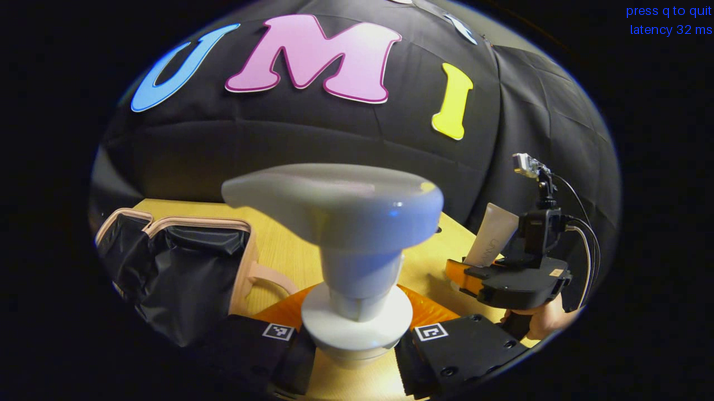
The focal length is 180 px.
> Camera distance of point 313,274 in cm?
27.3 cm
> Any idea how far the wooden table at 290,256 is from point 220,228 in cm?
14.4 cm
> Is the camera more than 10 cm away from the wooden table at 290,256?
yes
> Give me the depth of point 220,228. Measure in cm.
24.2 cm
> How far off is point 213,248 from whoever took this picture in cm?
22.3 cm
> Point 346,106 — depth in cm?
33.4 cm
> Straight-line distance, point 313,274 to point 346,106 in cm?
38.4 cm
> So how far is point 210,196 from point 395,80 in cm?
58.0 cm
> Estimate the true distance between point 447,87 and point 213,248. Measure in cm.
71.6 cm
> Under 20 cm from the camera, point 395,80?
no
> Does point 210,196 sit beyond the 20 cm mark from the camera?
yes
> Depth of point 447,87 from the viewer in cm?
36.7 cm
